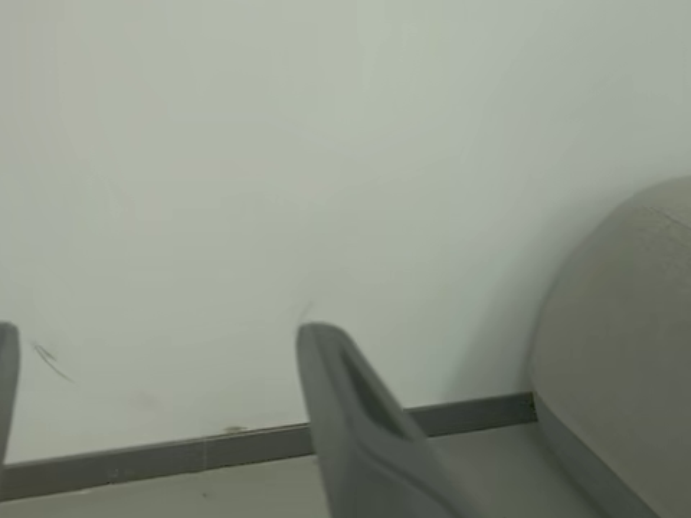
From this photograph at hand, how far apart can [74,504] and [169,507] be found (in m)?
0.097

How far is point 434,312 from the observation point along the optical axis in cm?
77.6

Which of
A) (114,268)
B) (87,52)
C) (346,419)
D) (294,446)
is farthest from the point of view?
(294,446)

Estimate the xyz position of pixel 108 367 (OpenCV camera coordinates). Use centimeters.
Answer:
(-22.7, 10.8, 65.8)

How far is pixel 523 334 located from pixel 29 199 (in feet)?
1.801

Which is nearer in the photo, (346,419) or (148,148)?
(346,419)

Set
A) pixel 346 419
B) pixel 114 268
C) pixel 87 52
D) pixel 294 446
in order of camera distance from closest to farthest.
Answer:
pixel 346 419
pixel 87 52
pixel 114 268
pixel 294 446

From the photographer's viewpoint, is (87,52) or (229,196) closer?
(87,52)

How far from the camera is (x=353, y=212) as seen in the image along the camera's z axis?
0.677 meters

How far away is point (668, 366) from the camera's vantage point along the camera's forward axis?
62.4cm

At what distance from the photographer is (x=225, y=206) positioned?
2.045 feet

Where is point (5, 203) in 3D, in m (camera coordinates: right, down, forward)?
(-0.280, -0.046, 0.542)

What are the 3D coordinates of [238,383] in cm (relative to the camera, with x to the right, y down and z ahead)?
(-11.0, 13.0, 72.7)

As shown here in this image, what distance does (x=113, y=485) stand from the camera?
70.8cm

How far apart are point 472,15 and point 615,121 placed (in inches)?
7.62

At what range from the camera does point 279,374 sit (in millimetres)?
743

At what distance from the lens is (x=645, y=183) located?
0.783m

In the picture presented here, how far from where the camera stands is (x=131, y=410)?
2.276 feet

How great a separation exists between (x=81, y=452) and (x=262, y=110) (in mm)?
399

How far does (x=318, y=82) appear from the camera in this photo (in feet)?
1.974

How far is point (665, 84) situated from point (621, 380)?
0.281 m

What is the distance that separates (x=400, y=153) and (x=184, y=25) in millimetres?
231

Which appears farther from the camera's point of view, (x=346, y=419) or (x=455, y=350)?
(x=455, y=350)
